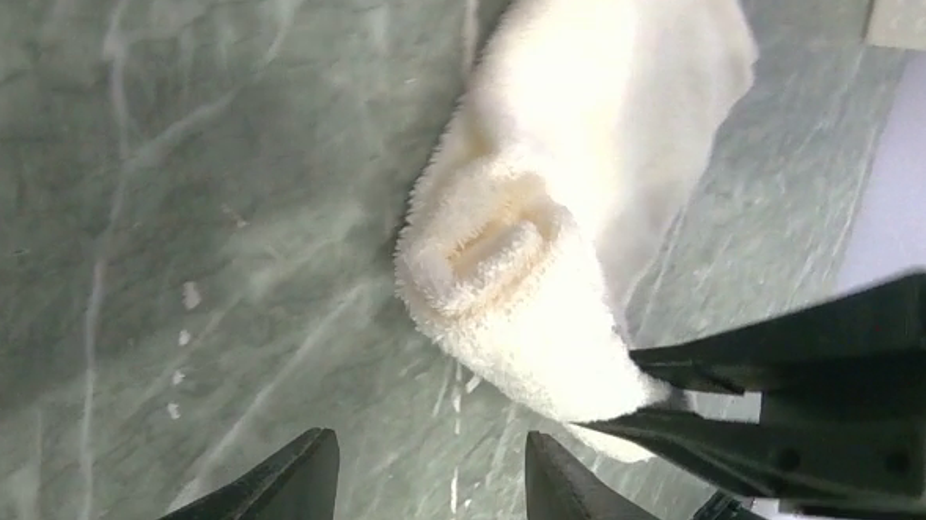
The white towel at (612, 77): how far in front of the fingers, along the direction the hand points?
approx. 0.150 m
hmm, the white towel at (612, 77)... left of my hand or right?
right
